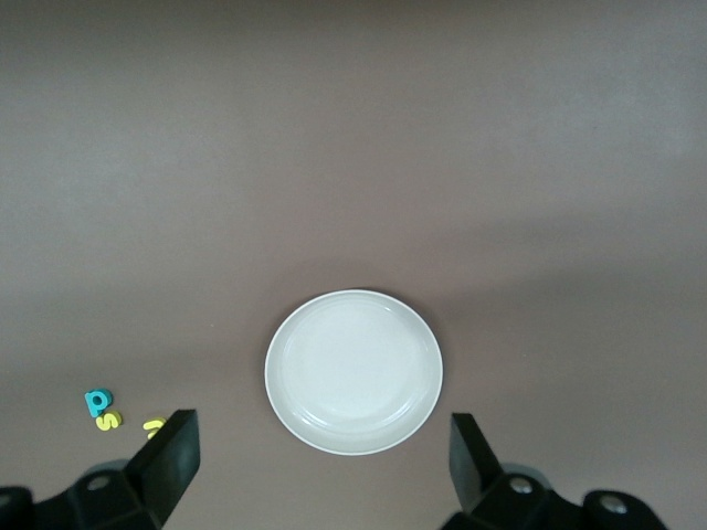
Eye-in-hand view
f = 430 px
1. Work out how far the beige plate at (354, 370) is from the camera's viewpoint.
Approximately 499 mm.
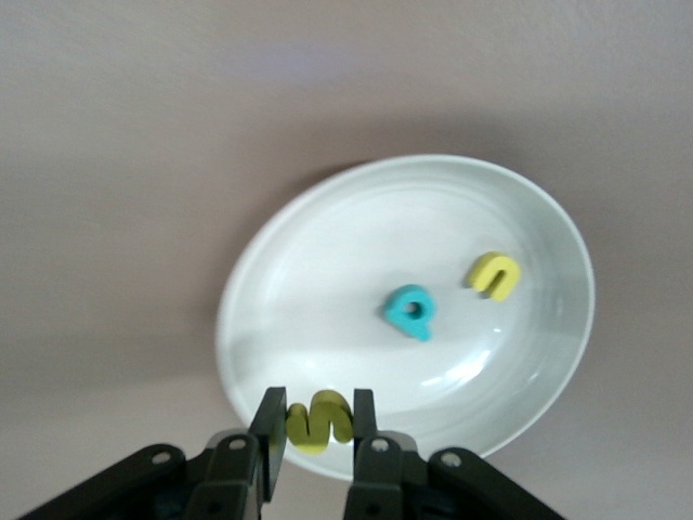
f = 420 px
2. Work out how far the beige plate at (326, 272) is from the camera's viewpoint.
Approximately 224 mm.
